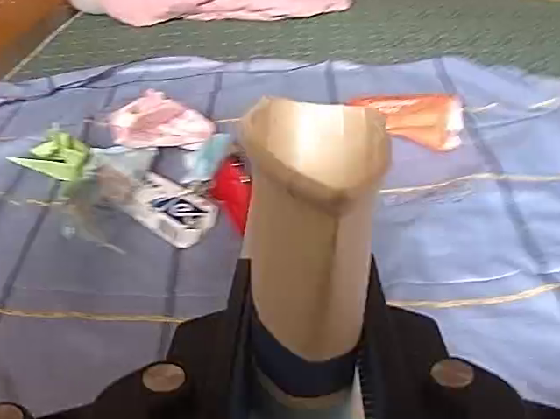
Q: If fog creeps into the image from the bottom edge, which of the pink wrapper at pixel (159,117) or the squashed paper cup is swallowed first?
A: the squashed paper cup
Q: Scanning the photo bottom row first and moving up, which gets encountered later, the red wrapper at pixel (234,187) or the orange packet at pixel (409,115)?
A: the orange packet
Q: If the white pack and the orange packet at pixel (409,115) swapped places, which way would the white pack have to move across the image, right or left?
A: right
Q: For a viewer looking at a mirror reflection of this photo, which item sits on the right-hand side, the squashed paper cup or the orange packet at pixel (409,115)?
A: the squashed paper cup
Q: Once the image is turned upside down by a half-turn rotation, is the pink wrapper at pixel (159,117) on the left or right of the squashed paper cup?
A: right
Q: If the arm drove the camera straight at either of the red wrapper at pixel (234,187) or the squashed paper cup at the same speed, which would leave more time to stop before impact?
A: the red wrapper
